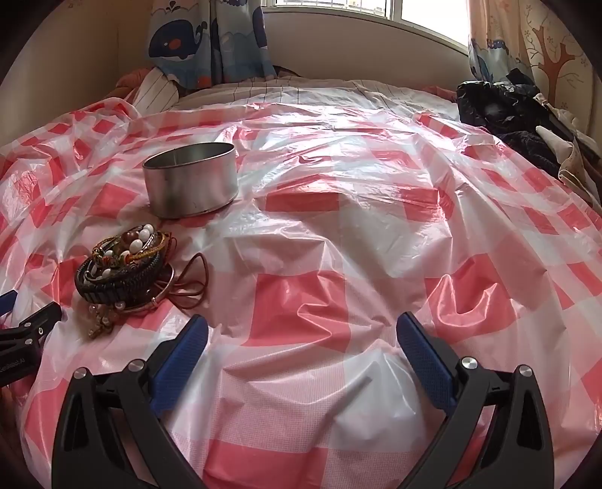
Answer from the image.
Prompt: Which is closer to where the photo was taken from, the point at (427, 167) or the point at (308, 225)? Answer in a sentence.
Response: The point at (308, 225) sits closer.

Prompt: Is the point at (406, 398) set back farther from the camera than the point at (389, 221)?
Response: Nope

Prompt: I wonder if the point at (476, 153) is further away from the camera than the point at (350, 99).
Response: Nope

Prompt: How far is the point at (405, 280) from where the picture was taken (mm)? Roughly is fine. Answer in a sentence.
Response: It's 136 millimetres away.

